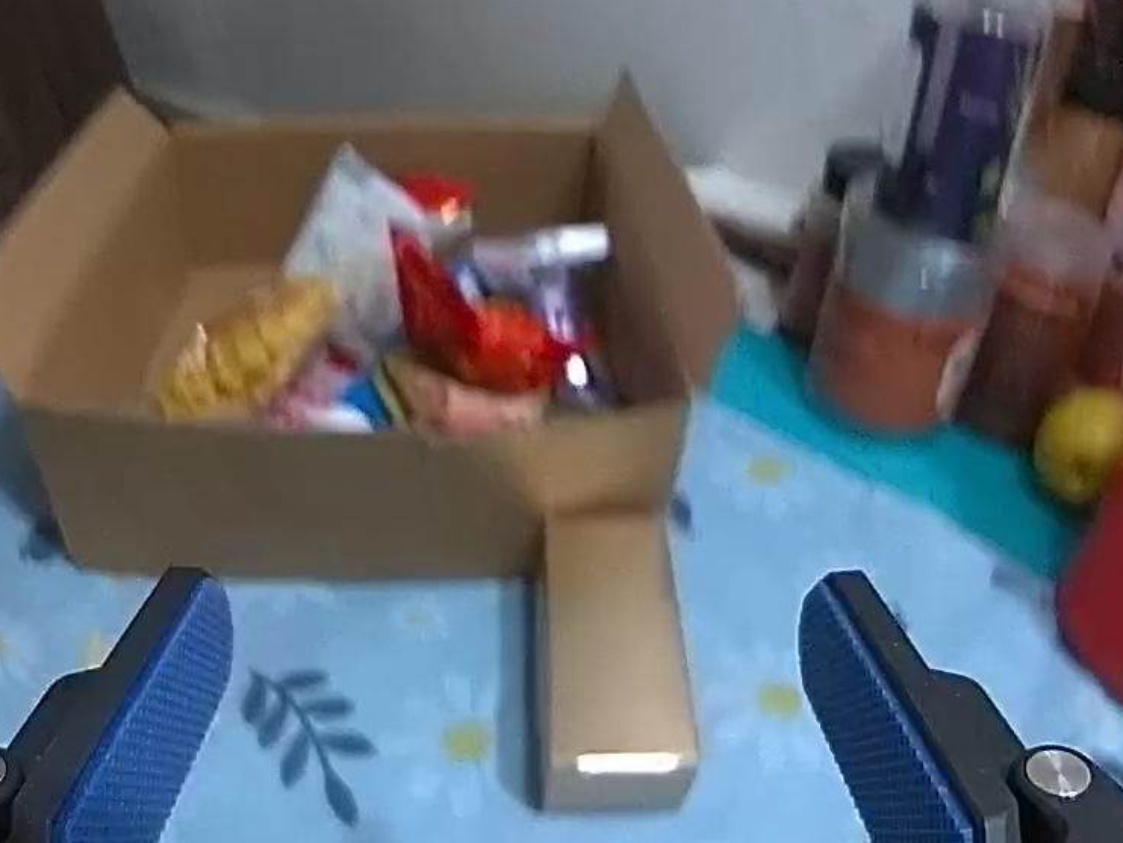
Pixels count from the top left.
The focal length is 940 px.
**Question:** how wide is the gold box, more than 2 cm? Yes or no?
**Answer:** Yes

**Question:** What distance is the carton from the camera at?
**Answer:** 30.5 cm

